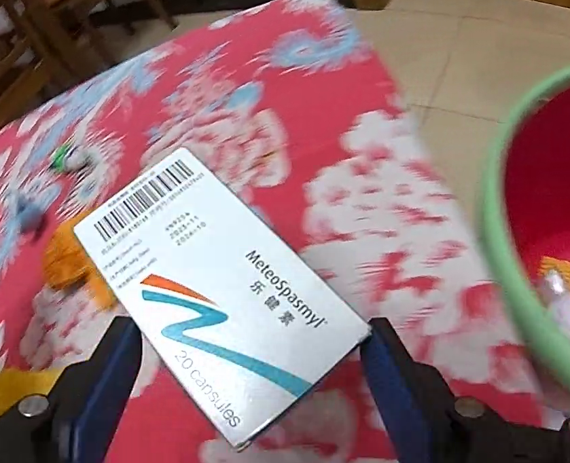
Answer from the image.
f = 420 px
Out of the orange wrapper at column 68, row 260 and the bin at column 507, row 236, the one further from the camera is the orange wrapper.
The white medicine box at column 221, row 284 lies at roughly 114 millimeters from the camera.
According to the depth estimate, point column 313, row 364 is 103 millimeters from the camera.
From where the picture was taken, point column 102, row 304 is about 227 millimeters away.
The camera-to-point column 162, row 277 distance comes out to 115 millimeters.
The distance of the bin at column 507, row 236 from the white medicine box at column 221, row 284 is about 161 millimeters.
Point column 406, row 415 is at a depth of 81 millimeters.
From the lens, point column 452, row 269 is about 180 millimeters away.
